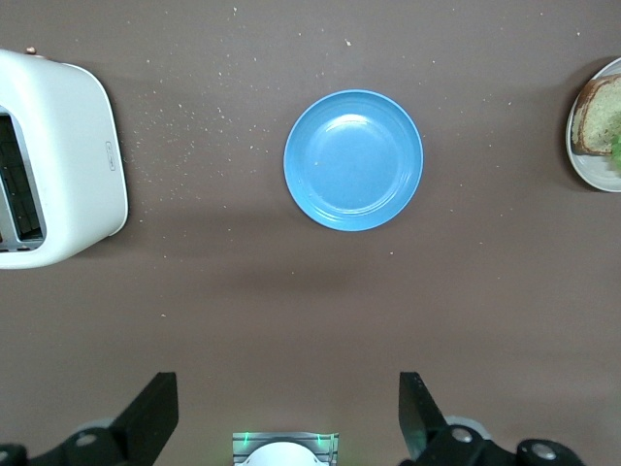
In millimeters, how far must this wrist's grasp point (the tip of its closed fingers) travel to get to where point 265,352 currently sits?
499

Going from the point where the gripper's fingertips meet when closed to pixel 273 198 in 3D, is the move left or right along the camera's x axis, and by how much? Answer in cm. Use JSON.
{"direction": "left", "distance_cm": 5.0}

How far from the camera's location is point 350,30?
1.652 ft

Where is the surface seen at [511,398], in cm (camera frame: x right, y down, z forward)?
(37.2, 30.3, 70.0)

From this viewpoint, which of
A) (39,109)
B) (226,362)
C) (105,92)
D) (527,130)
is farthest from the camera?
(226,362)

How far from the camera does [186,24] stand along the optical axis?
1.605ft

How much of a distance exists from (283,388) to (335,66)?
53.0 cm

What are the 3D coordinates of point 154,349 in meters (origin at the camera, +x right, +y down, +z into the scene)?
(-0.266, 0.188, 0.625)

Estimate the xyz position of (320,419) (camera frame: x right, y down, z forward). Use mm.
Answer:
(13, 336, 688)

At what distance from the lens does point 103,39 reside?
48.7cm

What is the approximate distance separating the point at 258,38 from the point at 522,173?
43.6 centimetres

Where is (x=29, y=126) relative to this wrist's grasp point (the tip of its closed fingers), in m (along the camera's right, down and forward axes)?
(-0.266, -0.170, 0.198)

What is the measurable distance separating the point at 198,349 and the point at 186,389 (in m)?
0.08

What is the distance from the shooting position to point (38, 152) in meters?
0.37

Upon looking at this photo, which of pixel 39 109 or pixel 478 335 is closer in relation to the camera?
pixel 39 109

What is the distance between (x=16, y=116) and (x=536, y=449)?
1.525 feet

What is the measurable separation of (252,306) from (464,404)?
438 millimetres

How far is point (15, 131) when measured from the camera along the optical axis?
388 millimetres

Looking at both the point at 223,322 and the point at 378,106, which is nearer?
the point at 378,106

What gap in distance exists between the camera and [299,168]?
0.54 metres

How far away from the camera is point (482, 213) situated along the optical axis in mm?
591

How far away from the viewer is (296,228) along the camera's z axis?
0.58 meters

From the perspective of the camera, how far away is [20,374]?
622 millimetres

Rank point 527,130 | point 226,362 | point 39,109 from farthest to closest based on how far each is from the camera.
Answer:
point 226,362 → point 527,130 → point 39,109

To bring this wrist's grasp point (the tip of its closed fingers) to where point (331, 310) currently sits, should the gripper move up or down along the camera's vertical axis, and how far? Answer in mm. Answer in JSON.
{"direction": "down", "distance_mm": 59}

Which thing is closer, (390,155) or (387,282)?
(390,155)

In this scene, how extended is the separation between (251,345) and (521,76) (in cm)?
58.5
